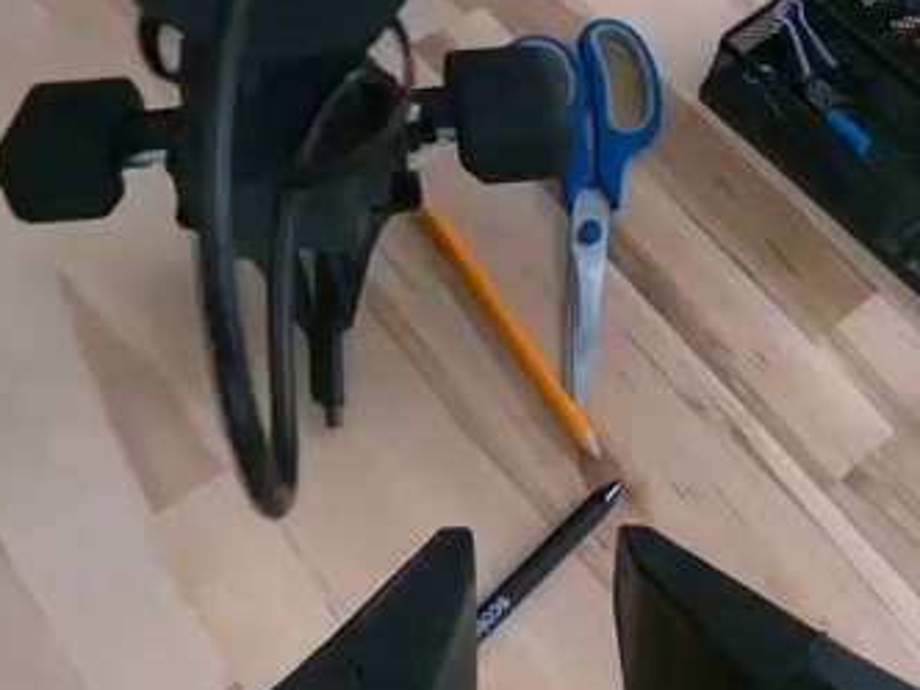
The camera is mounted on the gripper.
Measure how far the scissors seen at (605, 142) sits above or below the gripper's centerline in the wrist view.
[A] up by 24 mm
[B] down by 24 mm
[A] up by 24 mm
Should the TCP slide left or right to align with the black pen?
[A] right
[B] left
[A] right
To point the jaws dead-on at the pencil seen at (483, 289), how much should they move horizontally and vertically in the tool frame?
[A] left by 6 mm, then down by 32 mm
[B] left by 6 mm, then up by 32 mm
[A] left by 6 mm, then down by 32 mm
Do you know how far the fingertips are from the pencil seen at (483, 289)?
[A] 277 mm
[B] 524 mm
[A] 277 mm
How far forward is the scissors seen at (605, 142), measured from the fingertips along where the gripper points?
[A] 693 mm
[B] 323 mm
[B] 323 mm
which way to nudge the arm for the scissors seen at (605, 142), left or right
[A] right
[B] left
[A] right
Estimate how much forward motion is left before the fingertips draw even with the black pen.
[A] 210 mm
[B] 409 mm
[A] 210 mm
